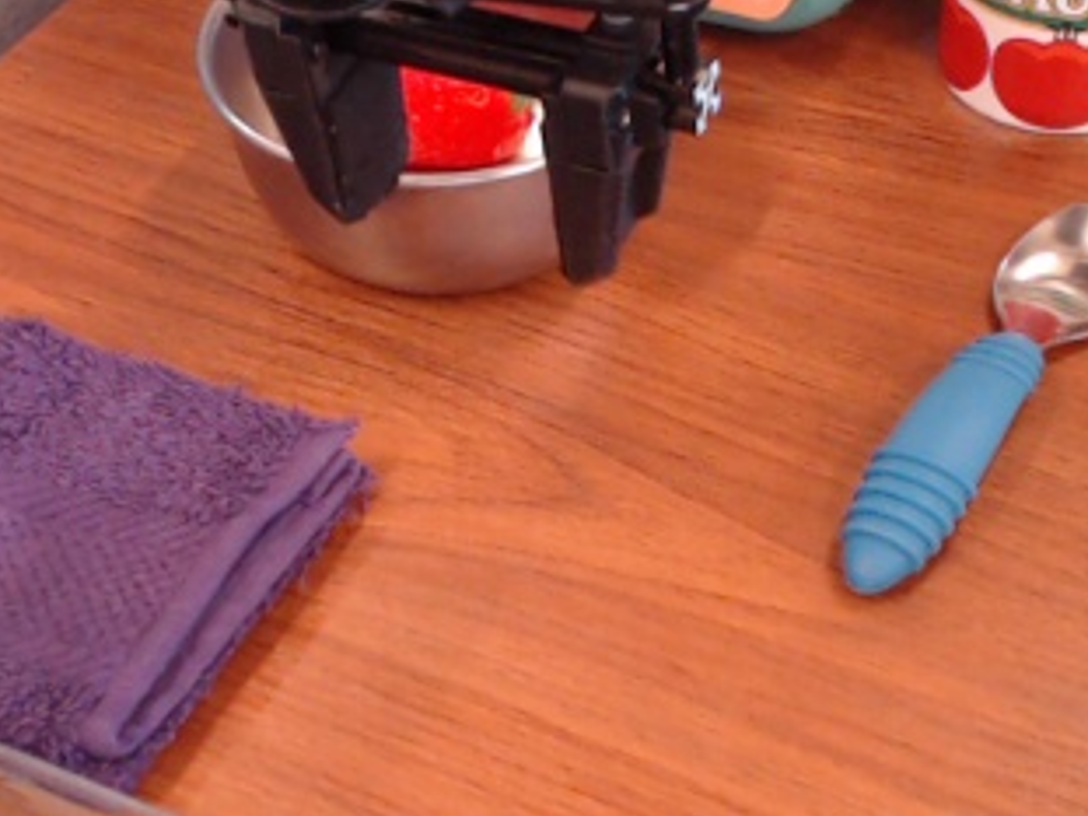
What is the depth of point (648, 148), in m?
0.405
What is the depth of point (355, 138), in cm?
42.0
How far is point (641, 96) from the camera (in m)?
0.376
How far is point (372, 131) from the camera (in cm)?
42.5
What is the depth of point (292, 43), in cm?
39.4
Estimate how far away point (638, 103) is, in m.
0.377
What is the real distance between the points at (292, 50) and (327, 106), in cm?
1.5
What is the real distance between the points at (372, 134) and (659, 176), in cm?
6.1
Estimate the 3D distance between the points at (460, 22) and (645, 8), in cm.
4.6
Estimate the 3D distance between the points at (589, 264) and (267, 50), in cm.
7.2
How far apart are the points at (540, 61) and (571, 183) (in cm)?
2.2
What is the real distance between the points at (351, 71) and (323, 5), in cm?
2.2
